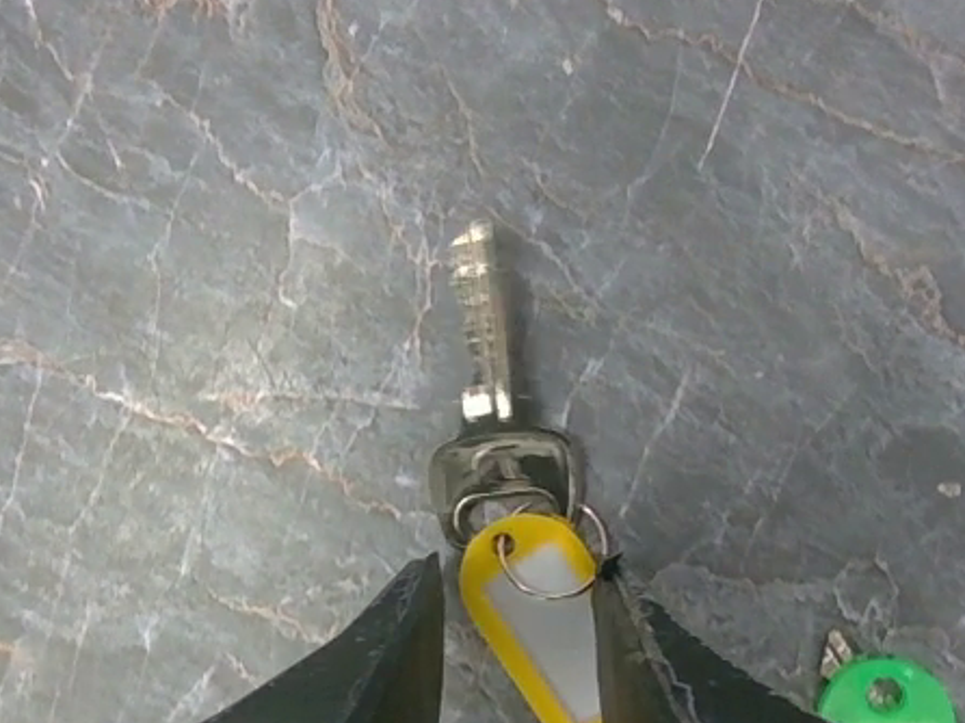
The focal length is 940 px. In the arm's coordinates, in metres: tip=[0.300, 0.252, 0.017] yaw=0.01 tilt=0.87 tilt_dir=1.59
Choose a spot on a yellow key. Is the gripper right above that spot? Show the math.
Yellow key: pixel (535, 631)
Where the gripper would land: (517, 577)
Error right in the image ≈ 0.003 m
Error up in the image ≈ -0.008 m
Image right, in the arm's axes = (cos(yaw), sin(yaw)) = (cos(0.01), sin(0.01)) = (1.000, 0.010)
Image up, in the arm's axes = (-sin(yaw), cos(yaw)) = (-0.010, 1.000)
Move = error right · image right + error up · image up = 0.003 · (1.000, 0.010) + (-0.008) · (-0.010, 1.000) = (0.003, -0.008) m
Target = tip + move = (0.300, 0.252) + (0.003, -0.008) = (0.303, 0.244) m
Distance to move = √(0.003² + (-0.008)²) = 0.009 m
Lined up (within 0.02 m)? 0.009 < 0.02, so yes
